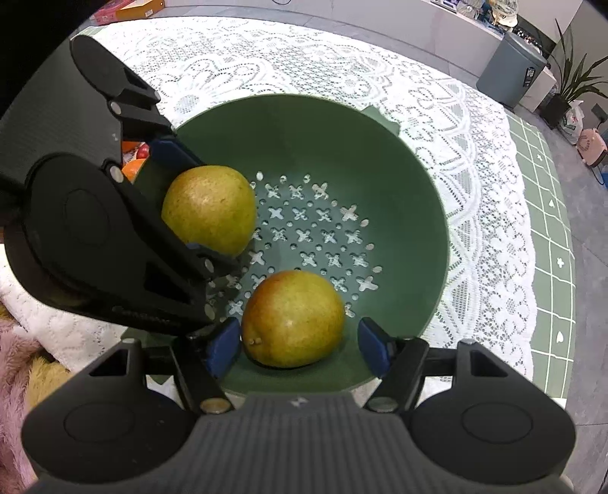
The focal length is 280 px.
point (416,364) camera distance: 76 millimeters.
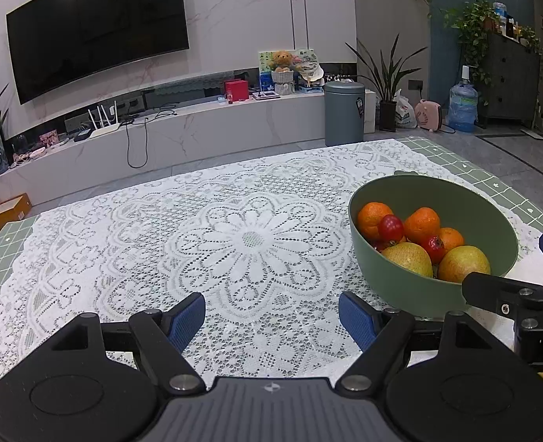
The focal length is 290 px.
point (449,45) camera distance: 1933 millimeters.
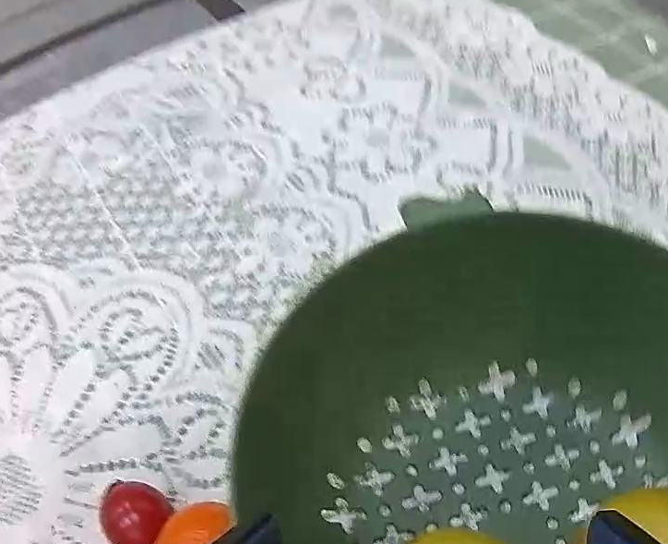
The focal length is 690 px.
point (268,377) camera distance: 221 millimeters.
